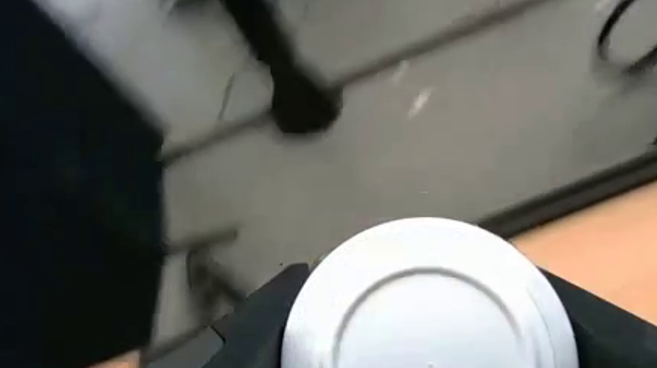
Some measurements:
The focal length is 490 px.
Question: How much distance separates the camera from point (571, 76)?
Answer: I'd estimate 149.2 centimetres.

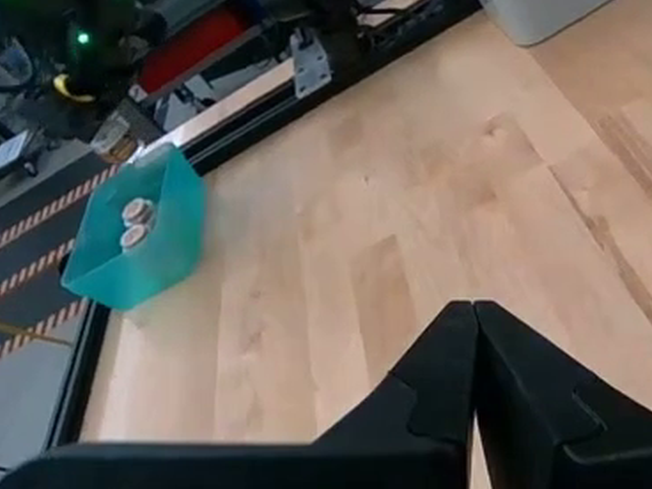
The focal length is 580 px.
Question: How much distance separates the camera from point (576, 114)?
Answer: I'd estimate 45.7 centimetres.

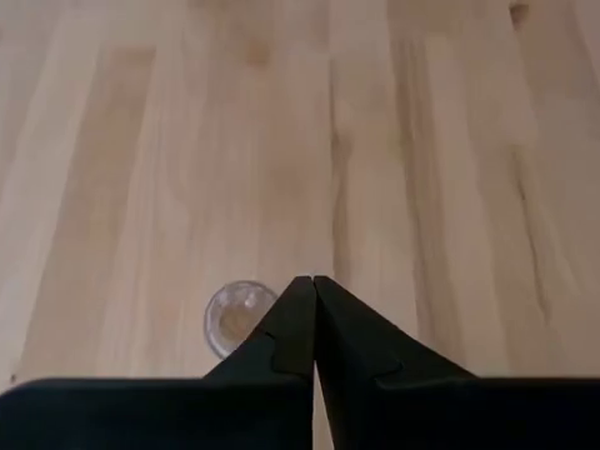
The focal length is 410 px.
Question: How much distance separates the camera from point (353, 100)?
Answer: I'd estimate 29.8 centimetres.

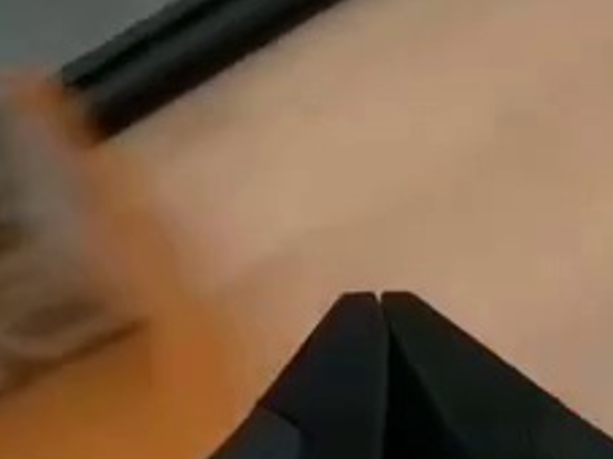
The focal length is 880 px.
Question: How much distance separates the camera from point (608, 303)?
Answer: I'd estimate 23.0 centimetres.

